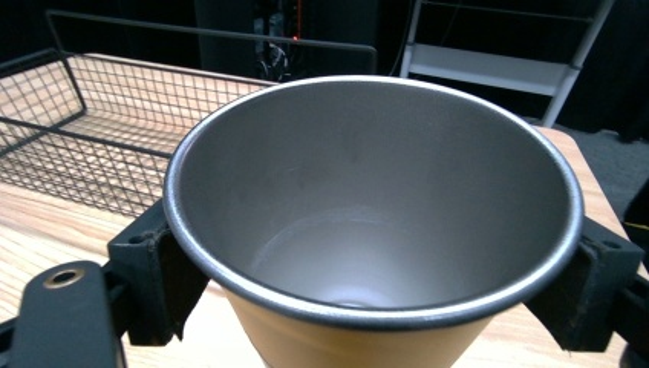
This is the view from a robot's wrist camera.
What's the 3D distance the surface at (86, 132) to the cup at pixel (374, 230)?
approx. 40.1 centimeters
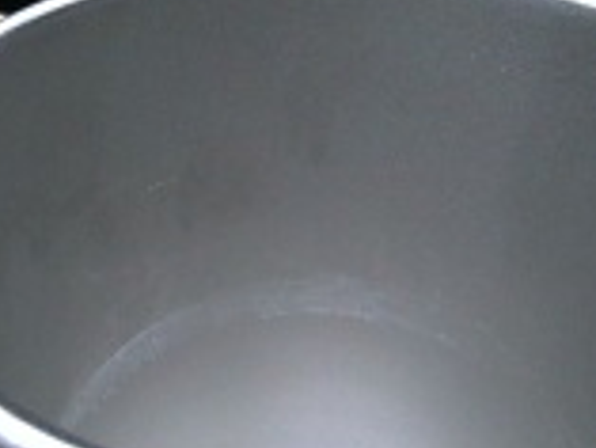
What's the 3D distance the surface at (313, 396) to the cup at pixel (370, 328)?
approx. 1.3 centimeters
